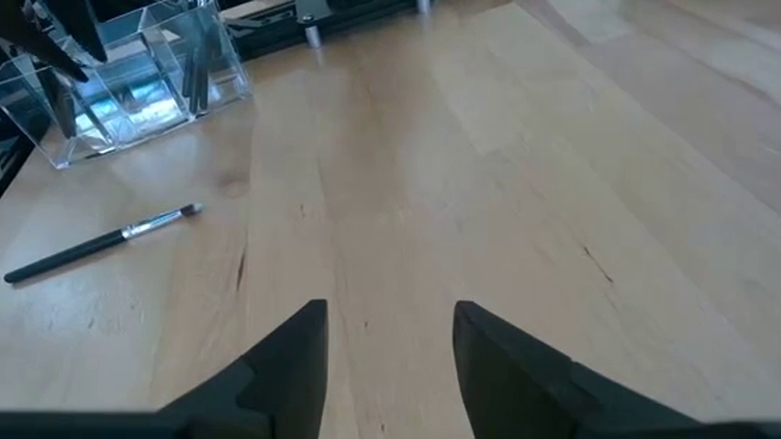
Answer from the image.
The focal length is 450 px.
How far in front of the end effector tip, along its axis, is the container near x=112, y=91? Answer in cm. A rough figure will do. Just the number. 29
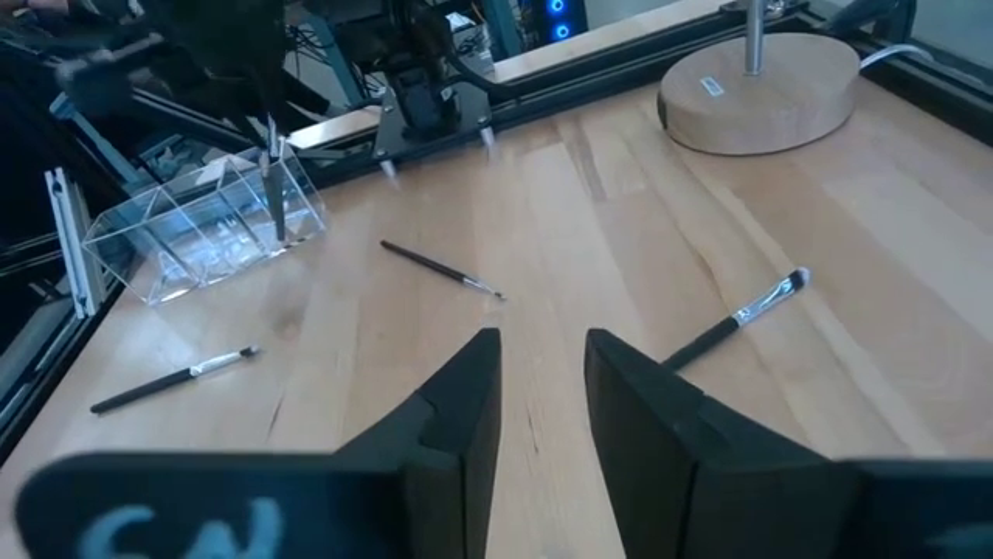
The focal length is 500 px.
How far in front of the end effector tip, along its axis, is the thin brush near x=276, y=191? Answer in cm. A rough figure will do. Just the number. 36
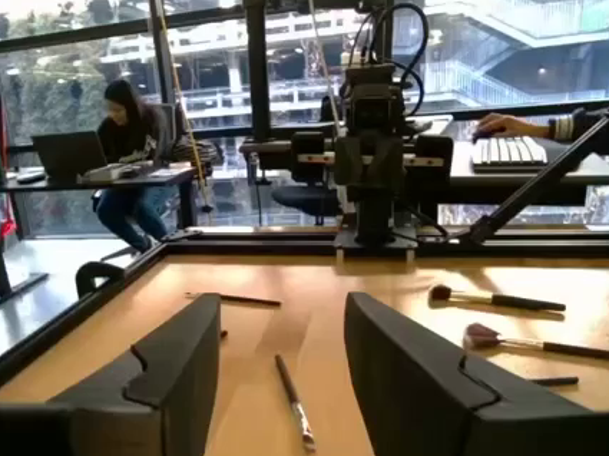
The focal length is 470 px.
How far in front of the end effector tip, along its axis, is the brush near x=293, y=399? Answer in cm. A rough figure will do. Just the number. 23
